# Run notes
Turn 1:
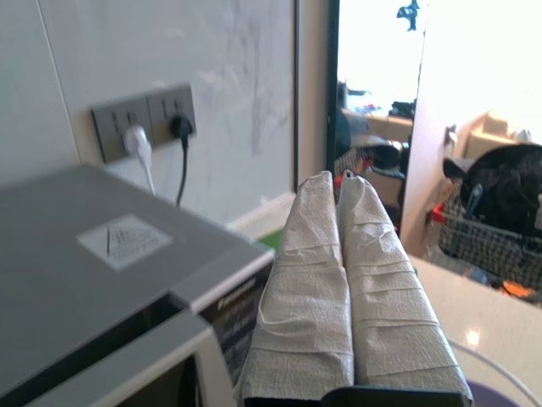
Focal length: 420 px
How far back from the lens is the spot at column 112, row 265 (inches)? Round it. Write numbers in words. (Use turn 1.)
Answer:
fourteen inches
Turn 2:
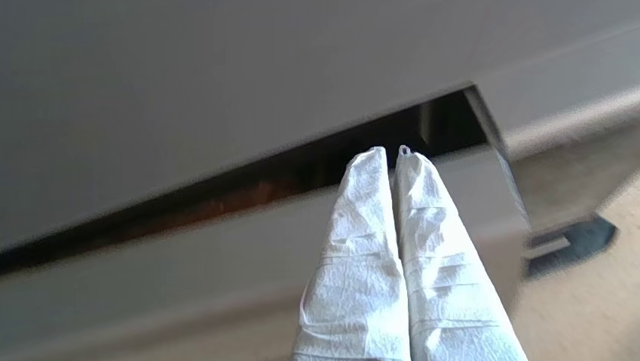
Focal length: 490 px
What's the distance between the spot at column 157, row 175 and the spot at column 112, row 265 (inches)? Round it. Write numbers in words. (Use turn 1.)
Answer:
thirteen inches
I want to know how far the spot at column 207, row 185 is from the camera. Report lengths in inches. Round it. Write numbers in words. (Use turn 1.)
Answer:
twenty-nine inches
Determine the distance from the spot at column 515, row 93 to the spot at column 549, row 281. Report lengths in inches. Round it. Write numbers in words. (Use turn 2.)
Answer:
twelve inches
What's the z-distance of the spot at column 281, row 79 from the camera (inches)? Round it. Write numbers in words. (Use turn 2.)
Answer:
seven inches
